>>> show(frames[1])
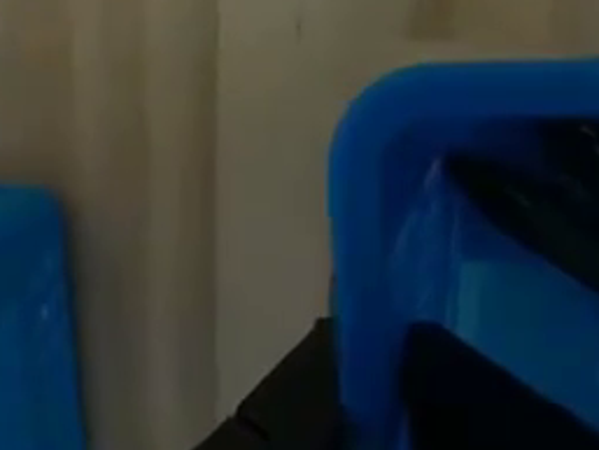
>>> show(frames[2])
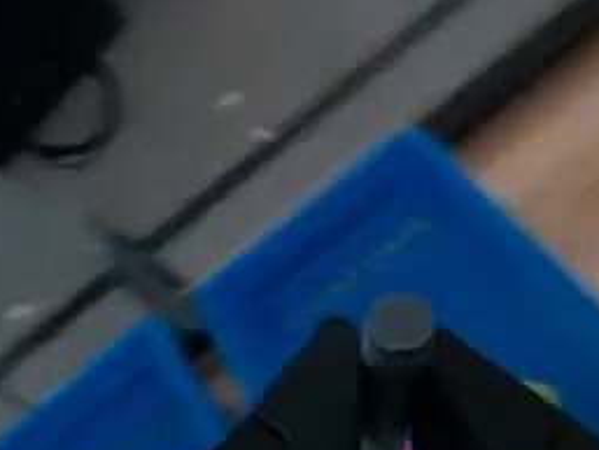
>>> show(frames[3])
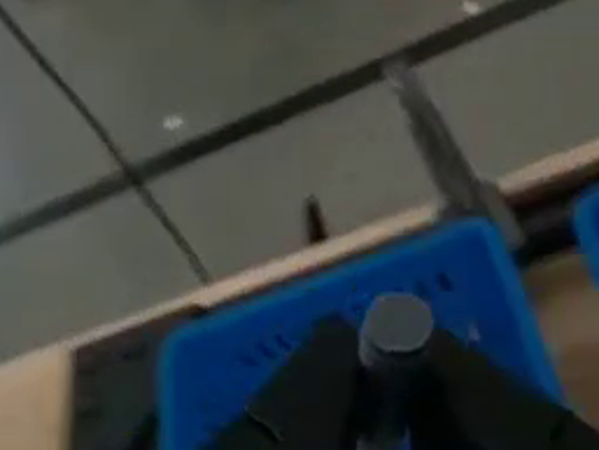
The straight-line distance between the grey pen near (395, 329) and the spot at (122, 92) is 1.960 m.
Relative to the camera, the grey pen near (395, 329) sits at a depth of 0.089 m.
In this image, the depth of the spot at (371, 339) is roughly 0.089 m.
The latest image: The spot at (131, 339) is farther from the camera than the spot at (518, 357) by 0.059 m.
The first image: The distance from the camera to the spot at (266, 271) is 0.136 m.
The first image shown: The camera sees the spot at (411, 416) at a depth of 0.093 m.
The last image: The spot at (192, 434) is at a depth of 0.233 m.
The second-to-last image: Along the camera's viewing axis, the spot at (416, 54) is 1.659 m out.
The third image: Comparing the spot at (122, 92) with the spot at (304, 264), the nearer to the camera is the spot at (304, 264).
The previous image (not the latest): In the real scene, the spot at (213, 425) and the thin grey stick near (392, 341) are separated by 0.206 m, point to point.
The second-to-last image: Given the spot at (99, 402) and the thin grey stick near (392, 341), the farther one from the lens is the spot at (99, 402).
